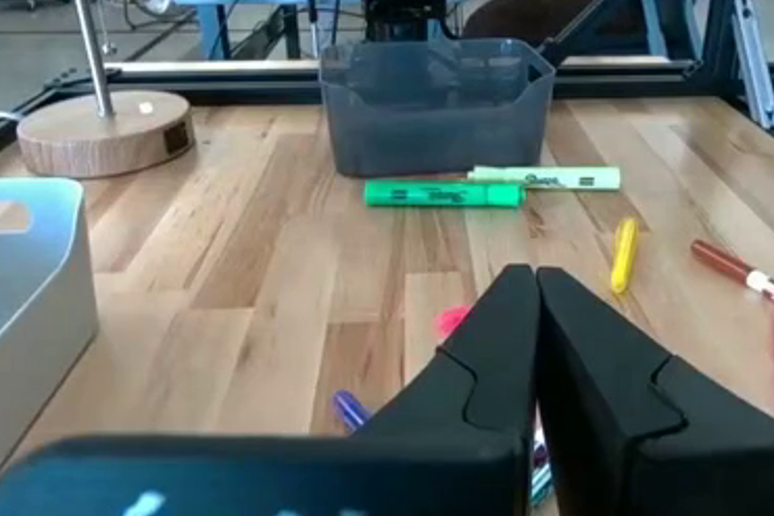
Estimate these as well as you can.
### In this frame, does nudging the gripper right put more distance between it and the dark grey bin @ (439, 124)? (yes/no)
yes

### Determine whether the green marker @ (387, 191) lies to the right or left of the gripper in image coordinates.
left

